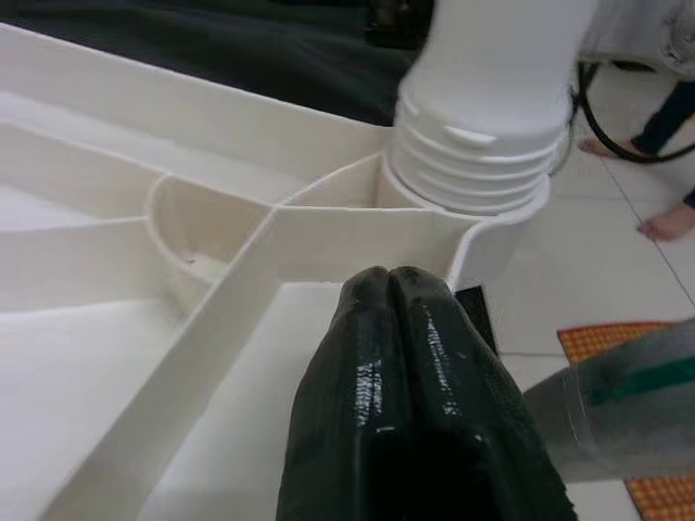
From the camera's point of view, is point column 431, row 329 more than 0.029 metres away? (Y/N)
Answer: Y.
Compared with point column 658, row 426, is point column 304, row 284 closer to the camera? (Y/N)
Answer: N.
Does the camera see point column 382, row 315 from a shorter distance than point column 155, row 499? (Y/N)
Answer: Y.
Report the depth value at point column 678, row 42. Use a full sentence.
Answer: The distance from the camera to point column 678, row 42 is 0.217 metres.
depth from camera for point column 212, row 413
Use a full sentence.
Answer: The depth of point column 212, row 413 is 0.126 metres.
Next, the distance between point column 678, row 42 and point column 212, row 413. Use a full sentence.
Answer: distance from point column 678, row 42 to point column 212, row 413 is roughly 0.271 metres
